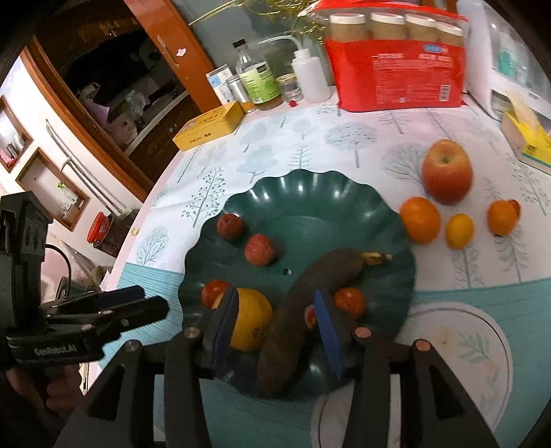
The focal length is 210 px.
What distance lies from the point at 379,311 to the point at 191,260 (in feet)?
0.687

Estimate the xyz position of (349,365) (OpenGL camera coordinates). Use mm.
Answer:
(27, -47, -64)

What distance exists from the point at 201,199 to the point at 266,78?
0.320 m

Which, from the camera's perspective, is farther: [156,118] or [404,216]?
[156,118]

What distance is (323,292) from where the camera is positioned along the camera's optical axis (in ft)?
0.369

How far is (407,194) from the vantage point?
20.7 cm

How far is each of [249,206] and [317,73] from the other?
33.5 centimetres

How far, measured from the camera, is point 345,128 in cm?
30.7

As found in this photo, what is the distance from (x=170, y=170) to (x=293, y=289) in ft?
1.552

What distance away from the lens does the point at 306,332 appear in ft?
0.485

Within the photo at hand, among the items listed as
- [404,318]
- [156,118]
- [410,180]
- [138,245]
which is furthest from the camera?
[156,118]

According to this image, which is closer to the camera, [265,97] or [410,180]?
[410,180]

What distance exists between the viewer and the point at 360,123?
302 mm

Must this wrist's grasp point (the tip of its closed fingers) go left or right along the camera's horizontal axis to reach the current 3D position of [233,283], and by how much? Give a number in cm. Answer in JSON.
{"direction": "left", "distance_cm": 4.9}

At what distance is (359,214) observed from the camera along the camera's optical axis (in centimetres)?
20.3

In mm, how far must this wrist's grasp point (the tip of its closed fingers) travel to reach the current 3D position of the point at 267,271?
88

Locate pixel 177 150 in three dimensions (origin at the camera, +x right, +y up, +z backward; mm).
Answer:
(-724, 633, -1319)

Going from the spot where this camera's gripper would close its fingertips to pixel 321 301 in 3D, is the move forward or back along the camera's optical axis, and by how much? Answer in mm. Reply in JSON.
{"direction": "back", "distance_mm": 23}

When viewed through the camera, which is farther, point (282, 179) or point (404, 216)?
point (282, 179)

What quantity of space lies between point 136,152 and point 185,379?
1381 millimetres

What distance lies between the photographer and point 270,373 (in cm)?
13.4

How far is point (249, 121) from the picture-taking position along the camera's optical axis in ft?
1.474

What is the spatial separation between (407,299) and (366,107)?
1.104 feet

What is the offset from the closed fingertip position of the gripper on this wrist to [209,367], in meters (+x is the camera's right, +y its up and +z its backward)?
(-0.025, -0.011, 0.066)

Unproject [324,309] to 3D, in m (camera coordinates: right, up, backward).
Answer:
(0.024, -0.036, -0.100)

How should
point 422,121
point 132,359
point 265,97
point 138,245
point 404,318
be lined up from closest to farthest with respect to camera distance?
point 132,359, point 404,318, point 422,121, point 138,245, point 265,97

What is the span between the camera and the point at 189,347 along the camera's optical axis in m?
0.067
